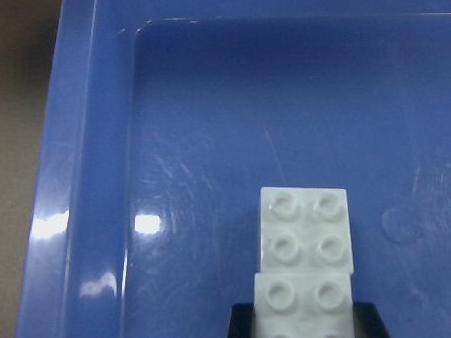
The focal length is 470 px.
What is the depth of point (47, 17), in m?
0.232
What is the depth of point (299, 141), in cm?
20.6
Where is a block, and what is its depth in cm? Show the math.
Pixel: (305, 239)
Edge pixels: (260, 229), (349, 231)
Size in pixels = sqrt((349 - 260)^2 + (231 - 229)^2) = 89 px
Physical size ≈ 3.2 cm
Distance from the camera = focal length * physical size / size in pixels = 470 * 3.2 / 89 = 16.9 cm
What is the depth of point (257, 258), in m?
0.180
